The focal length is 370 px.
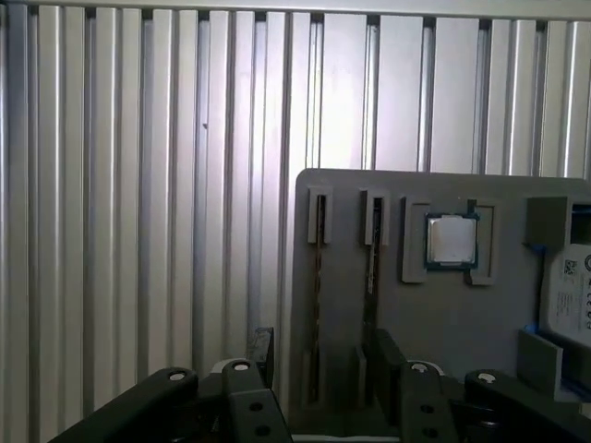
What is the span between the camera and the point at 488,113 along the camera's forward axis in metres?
0.255

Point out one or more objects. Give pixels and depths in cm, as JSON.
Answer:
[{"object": "ram", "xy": [319, 278], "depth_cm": 24.9}, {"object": "processor chip", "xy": [452, 240], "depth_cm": 23.9}]

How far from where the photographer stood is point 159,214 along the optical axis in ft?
0.849

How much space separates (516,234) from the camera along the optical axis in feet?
0.819

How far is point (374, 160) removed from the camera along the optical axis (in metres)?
0.256

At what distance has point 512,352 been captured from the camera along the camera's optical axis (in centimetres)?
25.4

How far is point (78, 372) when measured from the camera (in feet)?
0.866

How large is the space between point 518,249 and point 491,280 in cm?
3.1

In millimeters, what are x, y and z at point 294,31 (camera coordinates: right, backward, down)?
(-1, -253, -135)

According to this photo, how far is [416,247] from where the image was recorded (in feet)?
0.794

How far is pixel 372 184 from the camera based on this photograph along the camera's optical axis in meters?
0.248

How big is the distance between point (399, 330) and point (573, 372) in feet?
0.338

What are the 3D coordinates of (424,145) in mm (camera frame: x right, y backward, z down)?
(90, -256, -57)

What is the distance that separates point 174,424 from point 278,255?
0.547 feet

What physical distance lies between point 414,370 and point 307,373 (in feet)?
0.464
